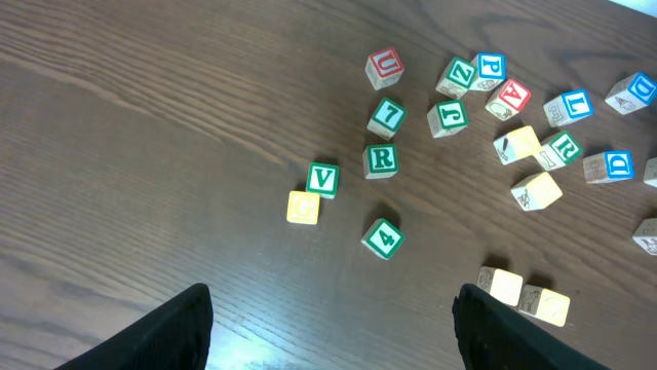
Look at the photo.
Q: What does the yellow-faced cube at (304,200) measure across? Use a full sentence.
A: The breadth of the yellow-faced cube at (304,200) is about 3.0 centimetres.
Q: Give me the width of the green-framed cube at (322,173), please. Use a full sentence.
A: From the image, the width of the green-framed cube at (322,173) is estimated at 3.2 centimetres.
